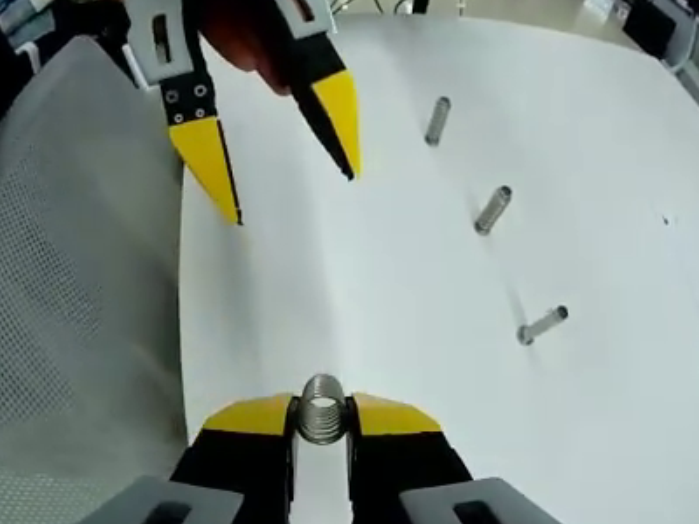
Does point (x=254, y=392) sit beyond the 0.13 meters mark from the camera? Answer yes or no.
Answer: Yes
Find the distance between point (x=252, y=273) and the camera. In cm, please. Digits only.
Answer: 29.2
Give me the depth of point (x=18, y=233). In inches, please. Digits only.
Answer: 7.2
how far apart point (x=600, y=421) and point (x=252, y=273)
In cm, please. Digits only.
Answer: 33.2
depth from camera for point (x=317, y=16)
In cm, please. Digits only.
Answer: 14.1
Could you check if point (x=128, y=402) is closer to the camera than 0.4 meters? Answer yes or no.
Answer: Yes
